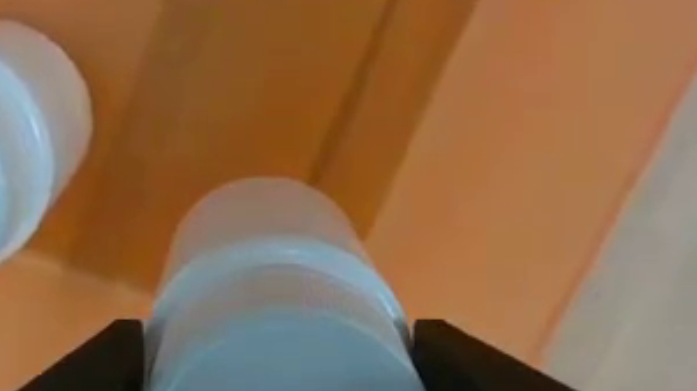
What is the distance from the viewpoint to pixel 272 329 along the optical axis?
3.59 inches

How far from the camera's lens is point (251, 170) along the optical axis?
17.2 centimetres

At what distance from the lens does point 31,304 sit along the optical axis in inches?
6.60

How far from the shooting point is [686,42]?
0.185 meters

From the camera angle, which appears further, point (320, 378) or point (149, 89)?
point (149, 89)

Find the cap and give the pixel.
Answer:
[285,294]

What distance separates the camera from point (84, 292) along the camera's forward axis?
0.557 ft

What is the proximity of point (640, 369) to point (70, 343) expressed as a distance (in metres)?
0.144

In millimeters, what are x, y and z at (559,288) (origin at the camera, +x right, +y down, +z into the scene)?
(50, 23, 193)

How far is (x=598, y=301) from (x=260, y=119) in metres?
0.096

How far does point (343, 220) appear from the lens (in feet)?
0.491

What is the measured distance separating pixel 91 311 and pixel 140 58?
0.060 m

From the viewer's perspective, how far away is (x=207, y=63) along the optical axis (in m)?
0.165

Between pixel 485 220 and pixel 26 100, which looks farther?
pixel 485 220

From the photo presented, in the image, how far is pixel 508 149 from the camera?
0.598 feet

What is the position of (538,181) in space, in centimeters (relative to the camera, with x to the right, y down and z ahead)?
(4.3, -0.3, 18.6)

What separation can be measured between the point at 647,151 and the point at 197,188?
10.5 cm

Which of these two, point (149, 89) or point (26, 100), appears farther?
point (149, 89)
